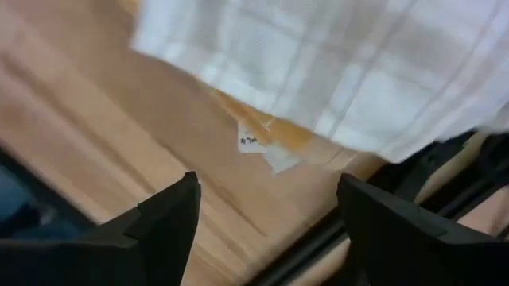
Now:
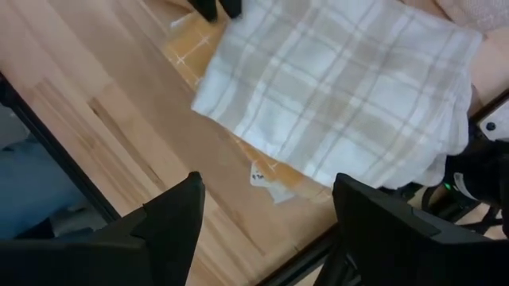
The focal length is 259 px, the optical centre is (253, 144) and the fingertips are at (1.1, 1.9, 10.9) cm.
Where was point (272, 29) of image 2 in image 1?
out of view
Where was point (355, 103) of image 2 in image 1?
[397, 5]
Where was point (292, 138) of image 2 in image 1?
[292, 79]
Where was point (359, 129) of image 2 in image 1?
[403, 52]
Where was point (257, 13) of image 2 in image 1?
out of view
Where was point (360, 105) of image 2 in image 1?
[406, 7]
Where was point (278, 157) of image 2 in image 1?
[274, 111]
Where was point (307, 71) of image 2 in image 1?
out of view
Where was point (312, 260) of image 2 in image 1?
[330, 239]
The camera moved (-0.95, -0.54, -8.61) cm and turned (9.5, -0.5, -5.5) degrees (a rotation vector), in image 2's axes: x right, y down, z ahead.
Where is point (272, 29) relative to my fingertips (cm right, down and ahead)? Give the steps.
Match in image 1: out of view, so can't triangulate
Depth ≈ 24.5 cm
Right of the camera = (x - centre x) * depth / focal length = (272 - 253) * 24.5 / 259 = 1.8 cm
Down from the camera = (y - centre y) * depth / focal length = (29 - 144) * 24.5 / 259 = -10.9 cm
Offset = (right, down, depth) - fingertips = (1.8, -10.9, 24.5) - (1.1, 1.9, 10.9) = (0.7, -12.8, 13.6) cm
Would the fingertips close on that exact spot? no
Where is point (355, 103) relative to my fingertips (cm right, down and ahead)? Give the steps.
Match in image 1: (397, 5)
Lens distortion: small
Without the rotation = (397, 5) rotated by (-9.5, 0.5, 5.5) degrees = (400, 69)
Shift in x = 400 - 355 = 45 px
Pixels from centre = 400 - 253 = 147 px
Depth = (focal length * move right - pixels from centre * move ahead) / shift = (259 * (-0.95) - 147 * (-8.61)) / 45 = (-246.05 - (-1265.67)) / 45 = 1019.62 / 45 = 22.7 cm
Right of the camera ≈ 9.1 cm
Down from the camera ≈ -3.6 cm
Offset = (right, down, depth) - fingertips = (9.1, -3.6, 22.7) - (1.1, 1.9, 10.9) = (8.0, -5.5, 11.8) cm
Would the fingertips close on that exact spot? no
